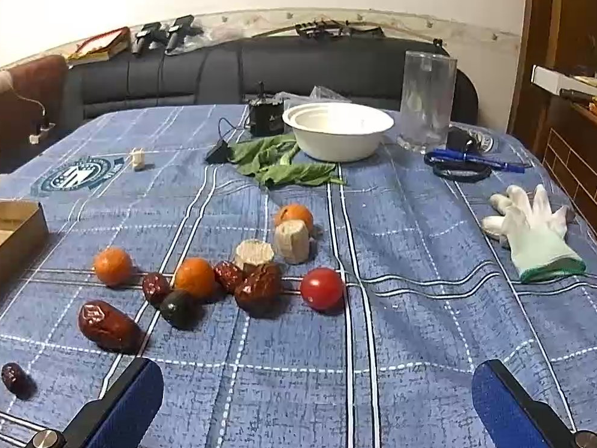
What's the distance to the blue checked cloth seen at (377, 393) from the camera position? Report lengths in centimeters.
Its depth is about 20.2 centimeters.

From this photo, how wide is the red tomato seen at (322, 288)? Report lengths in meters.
Close to 0.029 meters.

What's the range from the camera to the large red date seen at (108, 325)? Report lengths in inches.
Approximately 8.3 inches.

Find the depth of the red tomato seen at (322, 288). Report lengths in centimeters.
Roughly 24.8 centimeters.

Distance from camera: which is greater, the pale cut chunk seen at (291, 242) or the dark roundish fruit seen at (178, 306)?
the pale cut chunk

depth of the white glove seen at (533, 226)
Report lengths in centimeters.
I'd say 30.7 centimeters.

